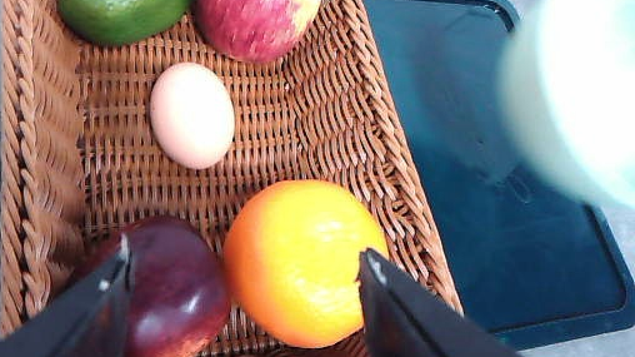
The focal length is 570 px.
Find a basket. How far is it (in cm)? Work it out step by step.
Position in the image: (86, 169)
Edges: (2, 98), (384, 76)
Apparent size = √((384 - 2)² + (98 - 76)²) = 383 px
Real size ≈ 19.9 cm
Distance = focal length × real size / apparent size = 570 × 19.9 / 383 = 29.6 cm
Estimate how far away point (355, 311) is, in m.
0.25
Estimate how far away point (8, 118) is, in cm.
24.0
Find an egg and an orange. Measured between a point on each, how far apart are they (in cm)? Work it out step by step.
Egg: at (191, 113), depth ≈ 29.0 cm
Orange: at (294, 243), depth ≈ 25.0 cm
Gap across the image ≈ 7.7 cm
Depth gap = 29.0 - 25.0 = 4.0 cm
Total distance = √(gap across the image² + depth gap²) = √(7.7² + 4.0²) = 8.7 cm
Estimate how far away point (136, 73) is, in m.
0.33
